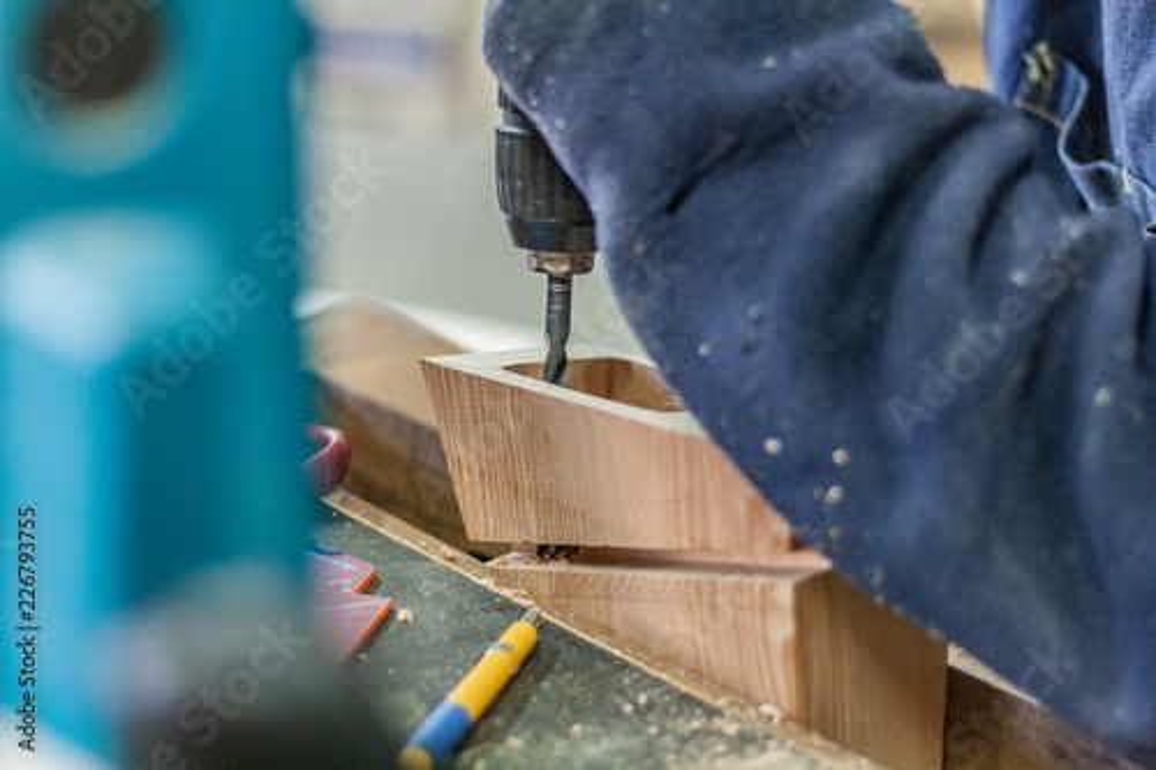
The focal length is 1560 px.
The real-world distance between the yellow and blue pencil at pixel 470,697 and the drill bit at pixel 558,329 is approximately seven inches.
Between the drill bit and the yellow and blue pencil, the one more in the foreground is the yellow and blue pencil.
